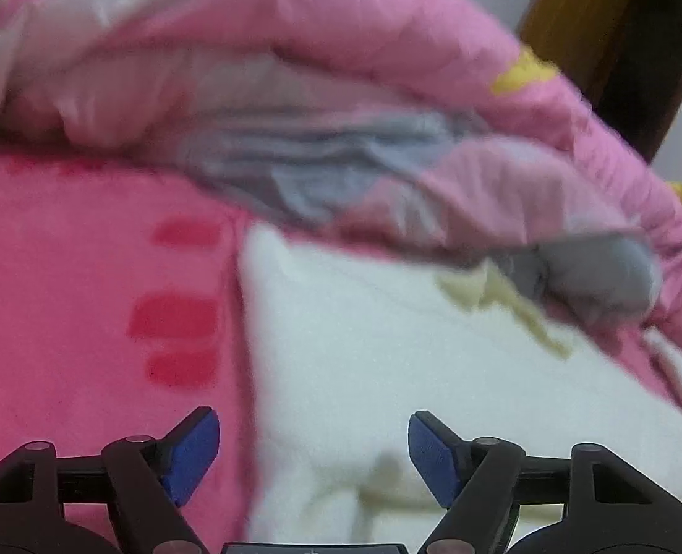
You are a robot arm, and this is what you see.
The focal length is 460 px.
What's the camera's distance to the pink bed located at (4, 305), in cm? 17.2
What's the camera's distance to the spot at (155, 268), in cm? 25.6
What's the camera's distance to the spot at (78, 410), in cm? 15.0
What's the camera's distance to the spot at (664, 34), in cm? 183.0
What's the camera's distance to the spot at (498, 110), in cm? 45.0
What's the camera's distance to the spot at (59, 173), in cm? 28.6
